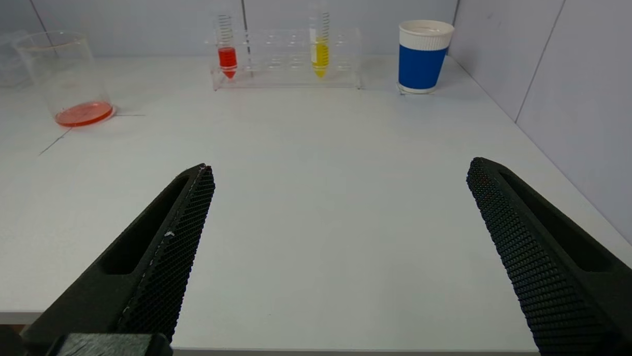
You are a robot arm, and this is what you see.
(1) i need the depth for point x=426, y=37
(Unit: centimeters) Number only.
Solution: 46.6
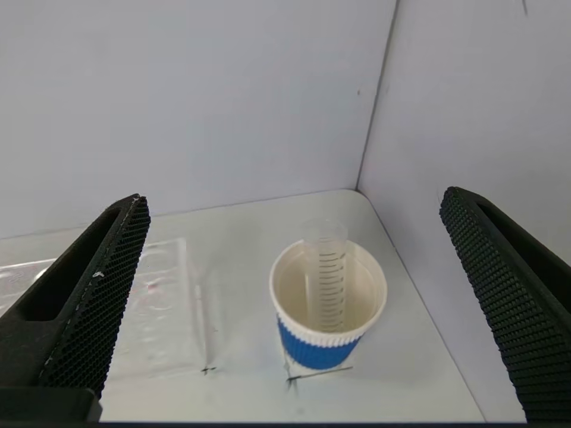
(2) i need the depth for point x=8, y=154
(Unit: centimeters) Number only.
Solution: 32.2
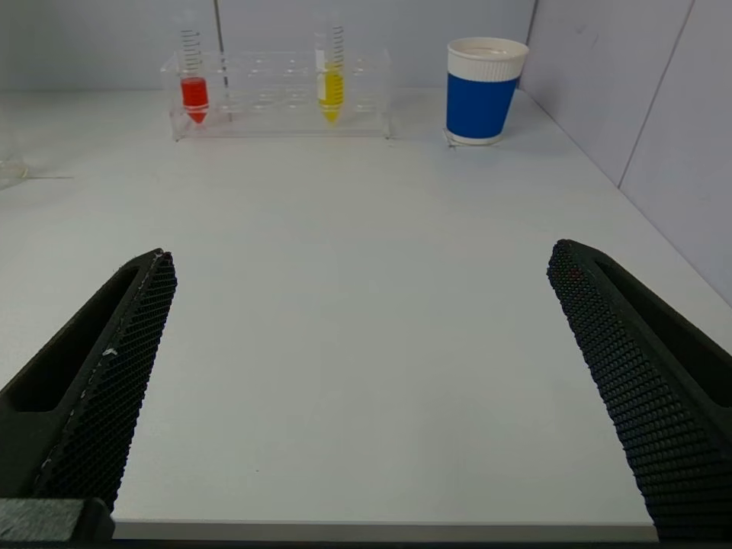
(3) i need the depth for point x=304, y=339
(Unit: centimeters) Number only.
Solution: 29.8
